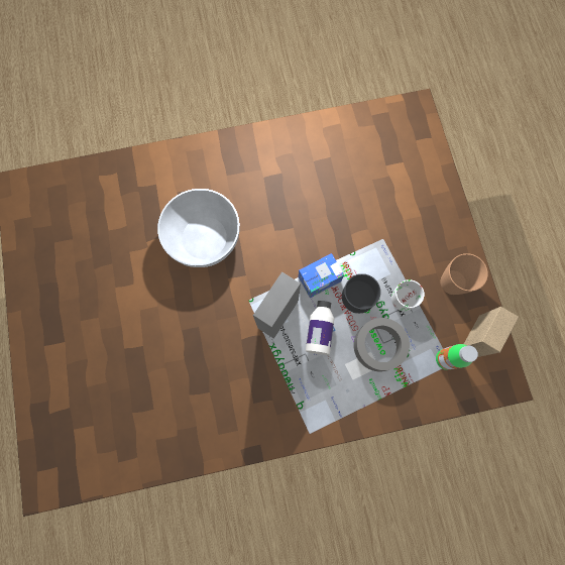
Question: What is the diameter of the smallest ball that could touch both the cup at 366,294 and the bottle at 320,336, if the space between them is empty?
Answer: About 2.8 centimeters

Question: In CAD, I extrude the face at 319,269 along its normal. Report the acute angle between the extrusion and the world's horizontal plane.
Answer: About 90 degrees

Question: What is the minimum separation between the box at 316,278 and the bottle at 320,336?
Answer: About 1.7 centimeters

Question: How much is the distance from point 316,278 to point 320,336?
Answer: About 12.1 centimeters

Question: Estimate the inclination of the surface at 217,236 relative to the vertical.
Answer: About 90 degrees

